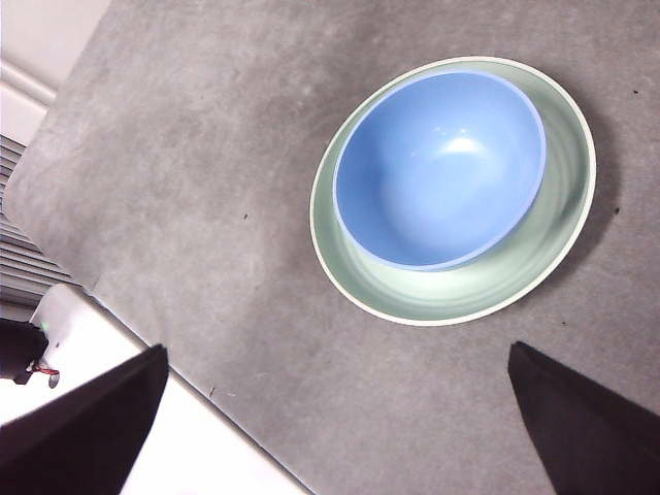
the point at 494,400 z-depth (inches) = 11
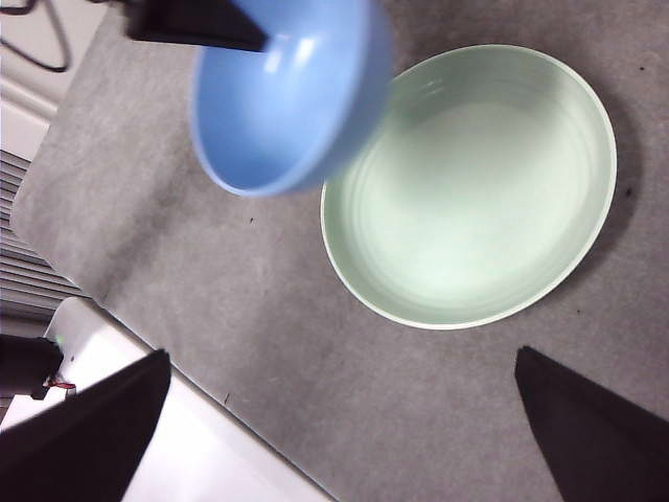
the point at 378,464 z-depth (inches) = 12
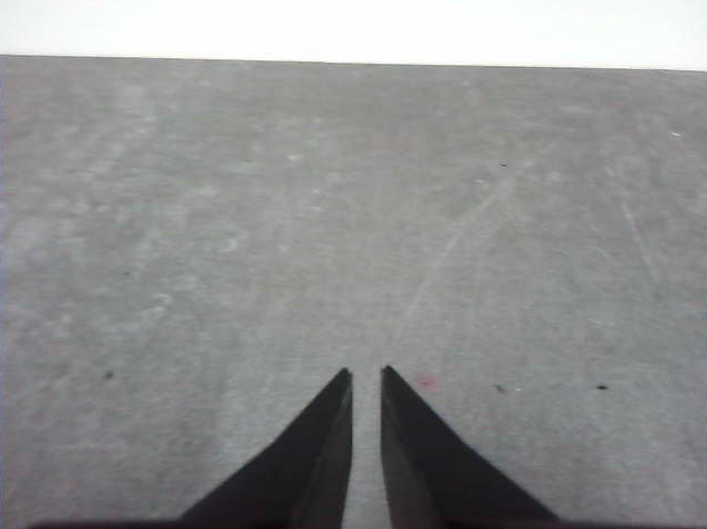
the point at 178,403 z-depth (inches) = 10
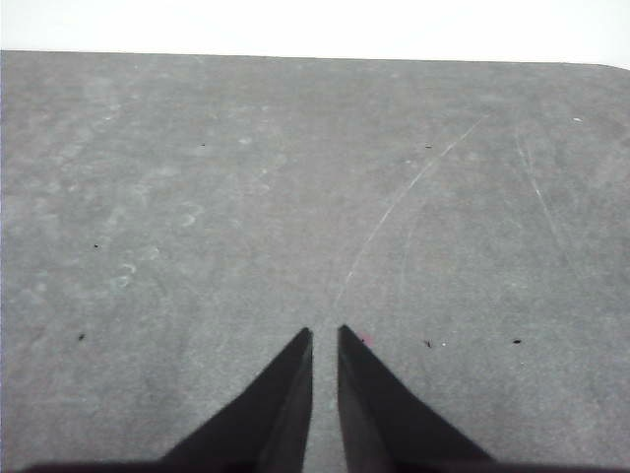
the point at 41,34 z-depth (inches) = 24
